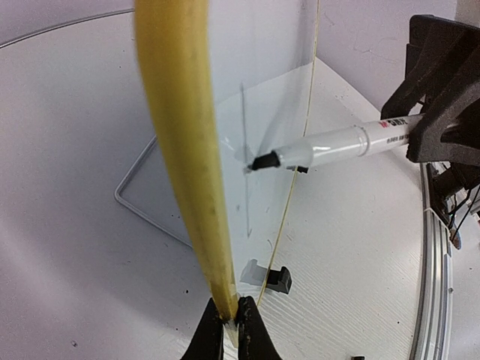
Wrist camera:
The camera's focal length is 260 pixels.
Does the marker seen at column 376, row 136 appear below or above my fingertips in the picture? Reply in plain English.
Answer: In the picture, the marker seen at column 376, row 136 is above the fingertips.
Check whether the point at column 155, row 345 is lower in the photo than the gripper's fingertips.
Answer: Yep.
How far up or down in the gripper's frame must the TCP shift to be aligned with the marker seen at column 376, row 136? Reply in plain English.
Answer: The up/down move of the end effector in its own frame that lines it up with the marker seen at column 376, row 136 is 6.8 cm up.
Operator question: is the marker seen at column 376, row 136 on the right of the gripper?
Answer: Yep
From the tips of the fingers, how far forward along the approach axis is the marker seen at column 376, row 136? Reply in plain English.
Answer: The along-axis distance from the fingertips to the marker seen at column 376, row 136 works out to 0.6 cm.
